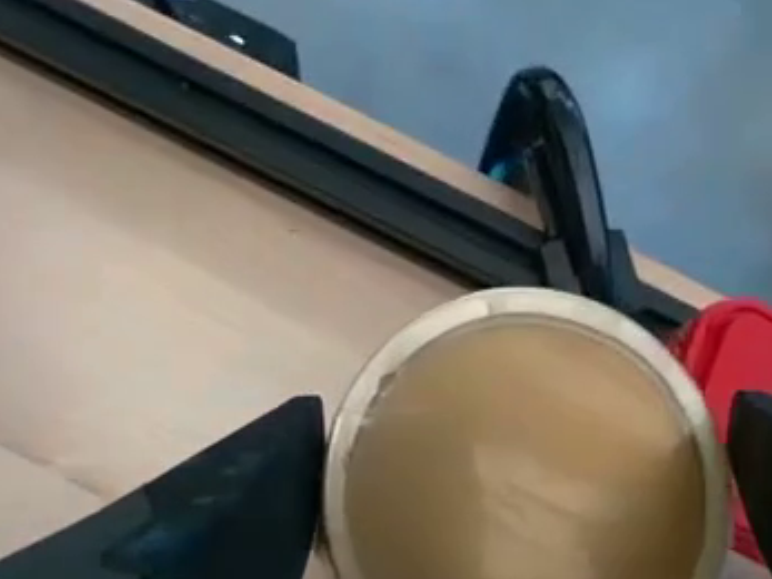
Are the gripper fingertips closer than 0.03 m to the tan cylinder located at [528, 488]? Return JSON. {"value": true}
